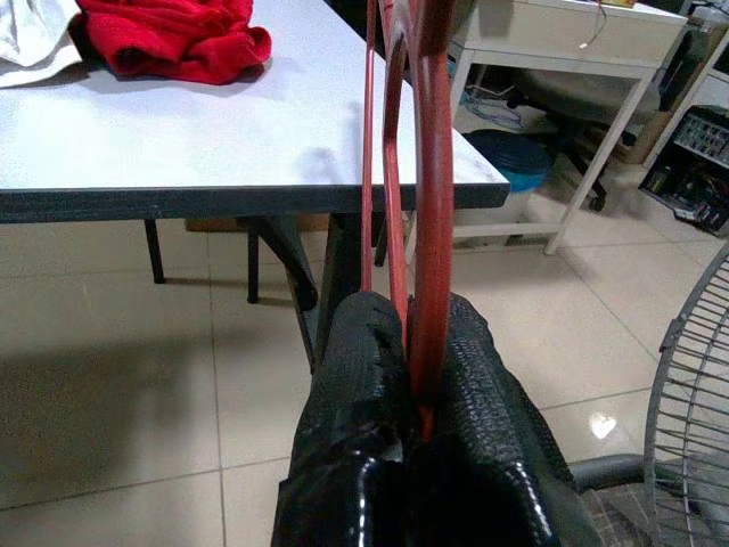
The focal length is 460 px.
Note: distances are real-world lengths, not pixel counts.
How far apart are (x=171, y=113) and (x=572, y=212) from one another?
1329 mm

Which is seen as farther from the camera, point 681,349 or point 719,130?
point 719,130

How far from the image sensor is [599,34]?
101.0cm

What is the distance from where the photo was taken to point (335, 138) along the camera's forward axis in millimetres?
269

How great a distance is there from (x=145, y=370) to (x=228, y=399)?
18.8 centimetres

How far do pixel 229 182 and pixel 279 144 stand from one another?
49 mm

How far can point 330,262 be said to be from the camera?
1.112 ft

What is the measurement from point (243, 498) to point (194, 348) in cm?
34.7

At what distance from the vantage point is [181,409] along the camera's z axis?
904mm

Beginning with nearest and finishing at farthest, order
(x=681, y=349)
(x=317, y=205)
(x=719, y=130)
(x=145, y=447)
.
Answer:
(x=317, y=205)
(x=681, y=349)
(x=145, y=447)
(x=719, y=130)

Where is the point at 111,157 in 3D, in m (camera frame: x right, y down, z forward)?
(-0.121, -0.055, 0.220)

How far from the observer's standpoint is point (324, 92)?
318 millimetres

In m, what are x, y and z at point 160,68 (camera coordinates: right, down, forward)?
(-0.130, -0.131, 0.296)

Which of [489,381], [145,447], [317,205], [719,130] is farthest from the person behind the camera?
[719,130]

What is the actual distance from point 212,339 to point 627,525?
85.1 cm

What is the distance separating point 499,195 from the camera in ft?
0.922

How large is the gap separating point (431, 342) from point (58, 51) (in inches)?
12.20

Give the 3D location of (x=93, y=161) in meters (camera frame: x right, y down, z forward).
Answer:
(-0.126, -0.052, 0.216)

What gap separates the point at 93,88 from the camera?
27.3 cm

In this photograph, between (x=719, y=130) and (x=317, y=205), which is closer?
(x=317, y=205)

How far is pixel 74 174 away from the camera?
0.205 m

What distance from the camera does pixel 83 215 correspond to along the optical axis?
20.6 centimetres

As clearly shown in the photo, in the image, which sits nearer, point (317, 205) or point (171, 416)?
point (317, 205)
